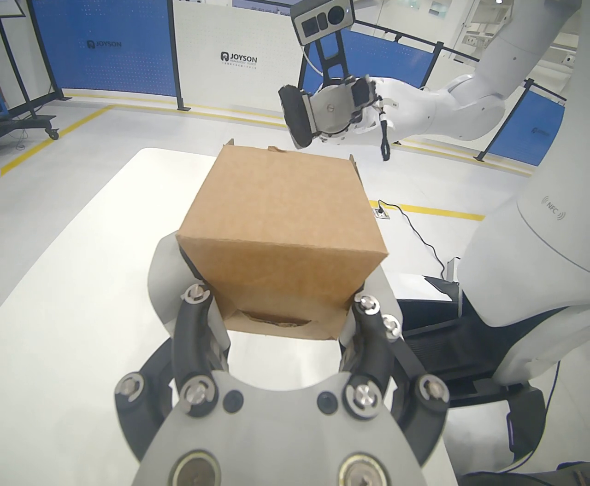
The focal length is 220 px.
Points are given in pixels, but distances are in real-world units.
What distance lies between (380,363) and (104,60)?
12.077 ft

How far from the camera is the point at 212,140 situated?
7.143ft

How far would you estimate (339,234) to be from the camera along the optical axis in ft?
0.274

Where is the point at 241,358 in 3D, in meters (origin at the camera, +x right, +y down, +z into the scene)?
(-0.053, 0.148, 0.290)

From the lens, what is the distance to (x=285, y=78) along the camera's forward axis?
248.1 cm

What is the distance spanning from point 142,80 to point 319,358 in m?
3.445

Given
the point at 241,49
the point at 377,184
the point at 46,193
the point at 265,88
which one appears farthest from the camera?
the point at 265,88

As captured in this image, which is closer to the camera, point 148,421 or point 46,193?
point 148,421

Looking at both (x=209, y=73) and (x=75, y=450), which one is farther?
(x=209, y=73)

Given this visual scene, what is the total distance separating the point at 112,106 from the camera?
246.0 cm

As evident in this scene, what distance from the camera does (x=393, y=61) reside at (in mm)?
2344

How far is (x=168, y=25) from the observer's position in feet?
6.837

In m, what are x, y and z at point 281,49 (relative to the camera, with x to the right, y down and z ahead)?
(0.000, -2.133, 2.266)

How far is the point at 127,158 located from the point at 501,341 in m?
2.370

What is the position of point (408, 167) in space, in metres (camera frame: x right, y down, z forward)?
(1.450, -0.921, 2.481)

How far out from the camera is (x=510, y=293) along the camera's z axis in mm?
335

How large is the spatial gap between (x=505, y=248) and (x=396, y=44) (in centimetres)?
303.5

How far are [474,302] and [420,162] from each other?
2.830 m

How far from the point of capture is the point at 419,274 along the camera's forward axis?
134.8 centimetres

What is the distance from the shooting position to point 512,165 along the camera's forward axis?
10.668ft

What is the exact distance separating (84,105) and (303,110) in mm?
3510

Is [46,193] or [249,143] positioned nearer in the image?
[46,193]

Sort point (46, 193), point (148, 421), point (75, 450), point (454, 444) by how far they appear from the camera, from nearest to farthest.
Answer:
point (148, 421) → point (75, 450) → point (454, 444) → point (46, 193)
